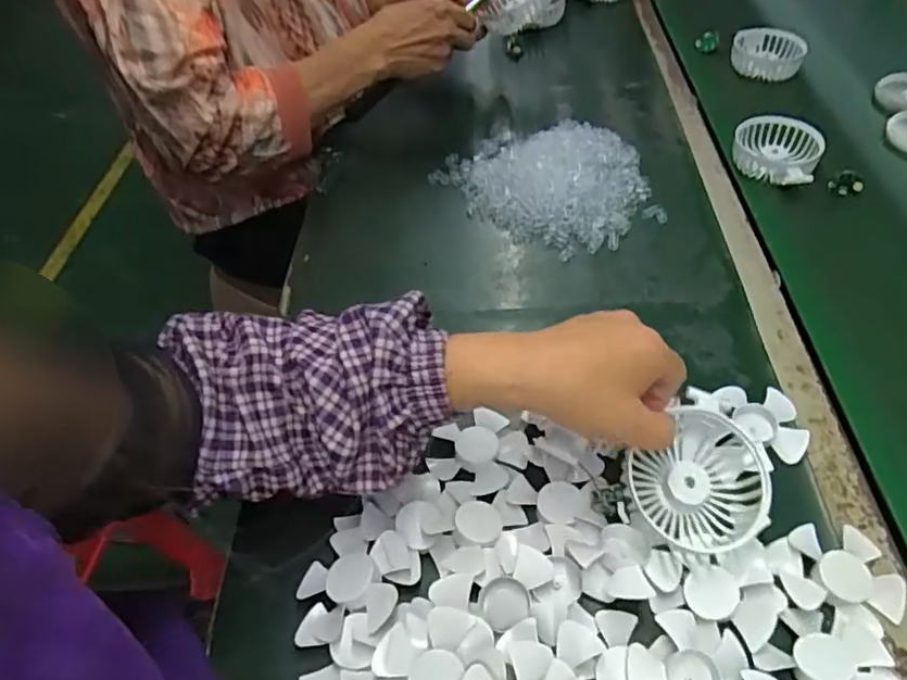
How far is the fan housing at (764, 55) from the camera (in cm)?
87.3
